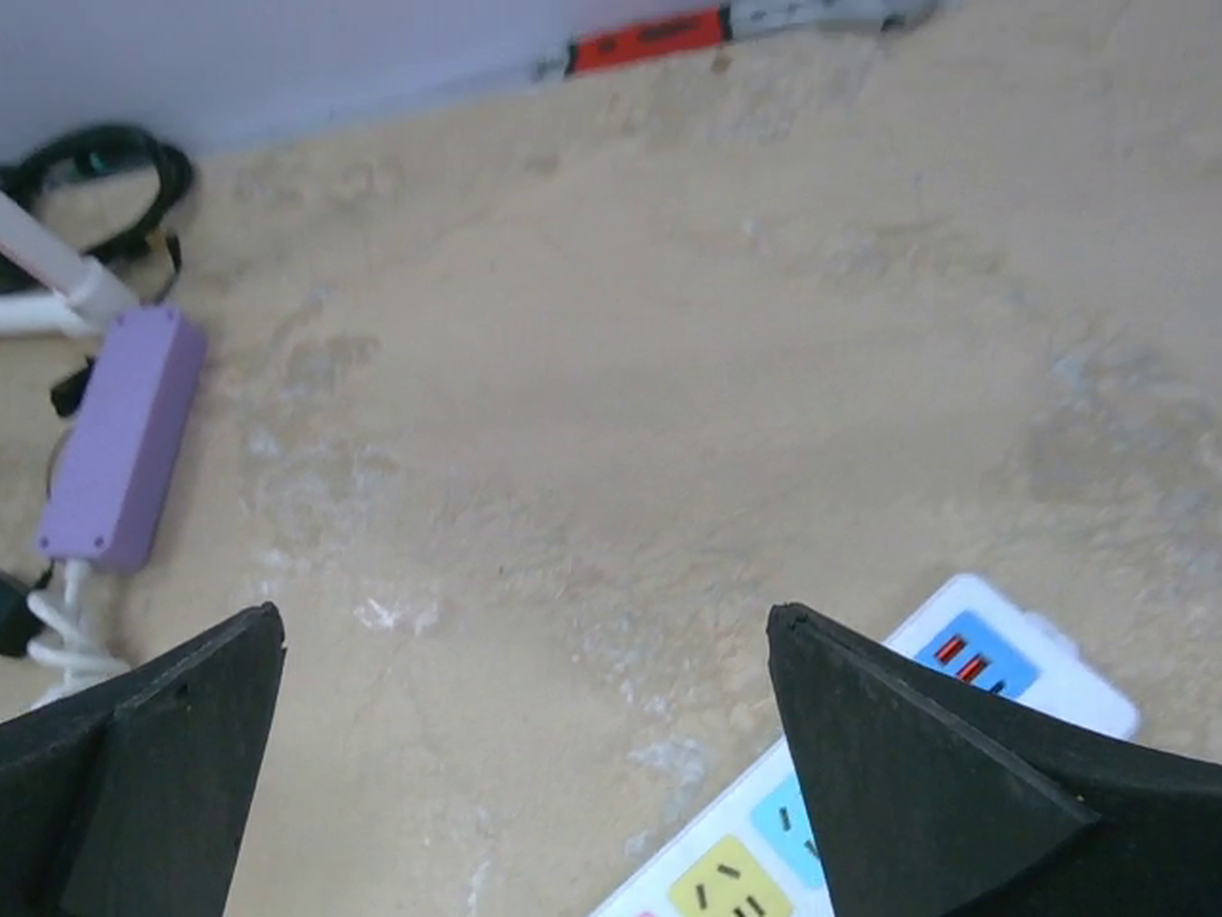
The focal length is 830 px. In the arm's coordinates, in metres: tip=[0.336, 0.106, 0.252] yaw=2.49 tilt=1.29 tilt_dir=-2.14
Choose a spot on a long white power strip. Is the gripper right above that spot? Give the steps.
Long white power strip: at (737, 868)
Spot straight below the gripper: (683, 773)
Offset right in the image ≈ 0.020 m
Offset up in the image ≈ -0.038 m
Image right, in the arm's axes = (cos(yaw), sin(yaw)) = (cos(2.49), sin(2.49)) = (-0.795, 0.606)
Image up, in the arm's axes = (-sin(yaw), cos(yaw)) = (-0.606, -0.795)
Move = offset right × image right + offset up × image up = 0.020 × (-0.795, 0.606) + (-0.038) × (-0.606, -0.795) = (0.007, 0.042) m
Target = tip + move = (0.336, 0.106) + (0.007, 0.042) = (0.343, 0.148) m
Distance to move = √(0.007² + 0.042²) = 0.043 m
Lined up (within 0.02 m)? 0.043 ≥ 0.02, so no
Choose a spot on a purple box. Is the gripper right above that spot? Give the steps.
Purple box: at (113, 472)
Spot straight below the gripper: (683, 773)
Offset right in the image ≈ -0.292 m
Offset up in the image ≈ 0.160 m
Image right, in the arm's axes = (cos(yaw), sin(yaw)) = (cos(2.49), sin(2.49)) = (-0.795, 0.606)
Image up, in the arm's axes = (-sin(yaw), cos(yaw)) = (-0.606, -0.795)
Move = offset right × image right + offset up × image up = -0.292 × (-0.795, 0.606) + 0.160 × (-0.606, -0.795) = (0.135, -0.304) m
Target = tip + move = (0.336, 0.106) + (0.135, -0.304) = (0.471, -0.198) m
Distance to move = √(0.135² + (-0.304)²) = 0.333 m
Lined up (within 0.02 m)? 0.333 ≥ 0.02, so no
